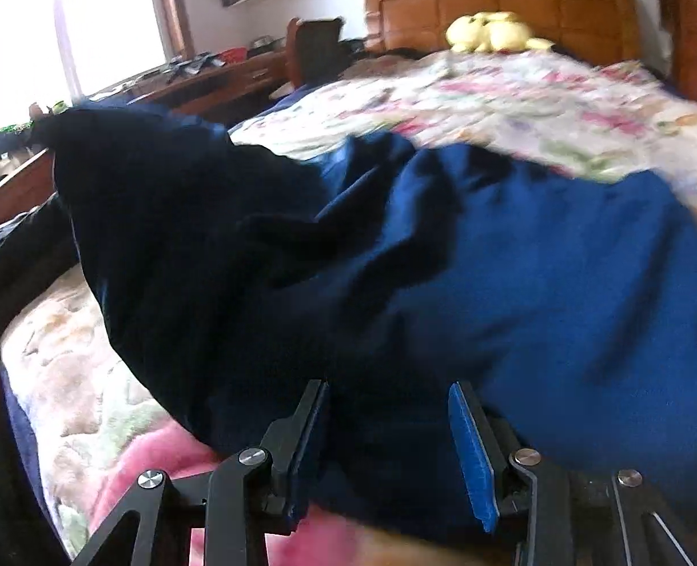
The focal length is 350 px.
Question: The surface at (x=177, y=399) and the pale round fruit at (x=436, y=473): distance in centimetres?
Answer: Not in view

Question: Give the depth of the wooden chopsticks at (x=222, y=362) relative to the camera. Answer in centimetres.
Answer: Not in this picture

Question: Where in the image do you see the floral bedspread, and how far from the camera (in centimetres)?
Answer: (x=564, y=106), 47.8cm

